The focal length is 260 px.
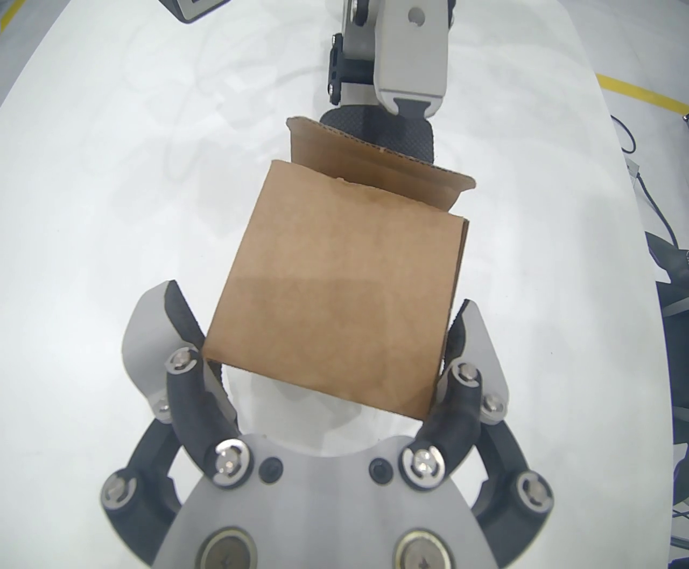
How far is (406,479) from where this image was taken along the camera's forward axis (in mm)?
55

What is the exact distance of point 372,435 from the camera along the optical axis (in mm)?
157

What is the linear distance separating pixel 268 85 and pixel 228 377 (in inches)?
9.22

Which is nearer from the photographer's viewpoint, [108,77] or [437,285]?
[437,285]

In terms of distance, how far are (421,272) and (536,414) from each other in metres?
0.156

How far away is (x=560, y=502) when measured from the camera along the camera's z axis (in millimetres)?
154

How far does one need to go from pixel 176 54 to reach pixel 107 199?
0.151 m

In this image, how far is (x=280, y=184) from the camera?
0.332 feet

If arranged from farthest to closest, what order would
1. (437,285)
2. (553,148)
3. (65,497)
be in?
(553,148) → (65,497) → (437,285)

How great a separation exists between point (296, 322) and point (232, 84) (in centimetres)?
23.2

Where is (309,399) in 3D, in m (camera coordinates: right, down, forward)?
(-0.012, 0.068, 0.159)

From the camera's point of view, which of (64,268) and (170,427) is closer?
(170,427)

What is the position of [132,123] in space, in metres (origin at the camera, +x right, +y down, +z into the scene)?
(-0.157, -0.133, 0.195)

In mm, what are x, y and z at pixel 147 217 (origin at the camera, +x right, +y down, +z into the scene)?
(-129, -51, 178)

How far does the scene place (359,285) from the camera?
0.094m

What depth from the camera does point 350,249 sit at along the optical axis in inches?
3.77

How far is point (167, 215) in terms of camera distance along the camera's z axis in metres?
0.180

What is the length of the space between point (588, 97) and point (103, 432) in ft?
1.717

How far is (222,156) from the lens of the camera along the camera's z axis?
19.4cm

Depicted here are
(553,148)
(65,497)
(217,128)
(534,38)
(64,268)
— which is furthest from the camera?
(534,38)

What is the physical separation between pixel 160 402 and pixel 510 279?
22.5 cm

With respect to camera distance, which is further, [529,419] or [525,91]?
[525,91]

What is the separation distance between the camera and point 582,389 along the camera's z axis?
174 millimetres
